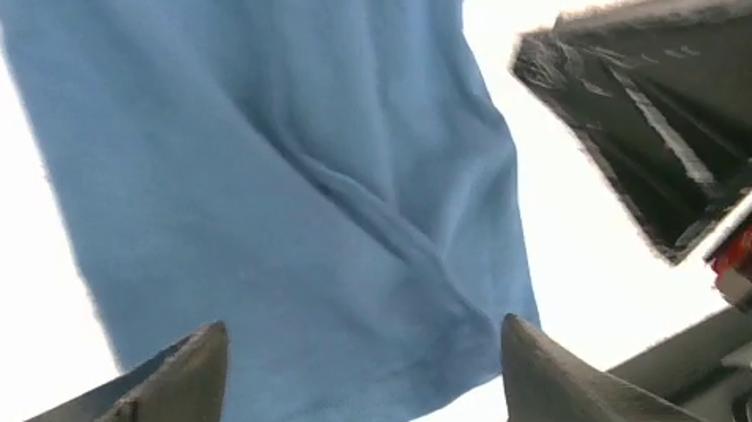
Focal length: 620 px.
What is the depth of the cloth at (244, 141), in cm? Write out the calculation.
Physical span ~ 18.8 cm
Endpoints: (60, 206), (474, 61)
Span in the image = sqrt((474 - 60)**2 + (206 - 61)**2) = 439 px
Depth = focal length * physical span / span in the image = 620 * 18.8 / 439 = 26.6 cm
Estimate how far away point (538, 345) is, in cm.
12.4
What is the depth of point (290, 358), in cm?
23.3
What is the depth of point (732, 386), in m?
0.352
